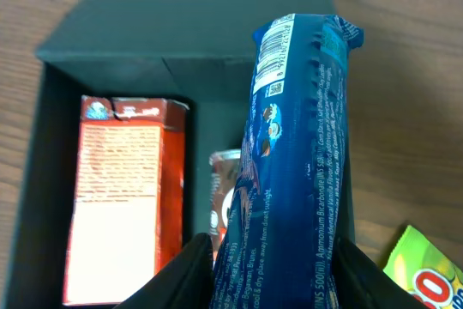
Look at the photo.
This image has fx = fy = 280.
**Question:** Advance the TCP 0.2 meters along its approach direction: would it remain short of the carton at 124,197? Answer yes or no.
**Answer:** no

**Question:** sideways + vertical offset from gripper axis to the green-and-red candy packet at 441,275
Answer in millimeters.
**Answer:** right: 138 millimeters, down: 108 millimeters

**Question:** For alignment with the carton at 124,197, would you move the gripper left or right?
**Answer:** left

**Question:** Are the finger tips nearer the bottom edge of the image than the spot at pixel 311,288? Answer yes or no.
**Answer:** no

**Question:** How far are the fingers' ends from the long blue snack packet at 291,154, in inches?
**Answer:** 1.4 inches

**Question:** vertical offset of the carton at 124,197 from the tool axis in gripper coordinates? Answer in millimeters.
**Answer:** down: 35 millimeters

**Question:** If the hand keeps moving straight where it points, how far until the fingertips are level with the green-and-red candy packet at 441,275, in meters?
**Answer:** 0.088 meters

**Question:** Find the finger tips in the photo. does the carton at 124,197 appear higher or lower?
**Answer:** higher

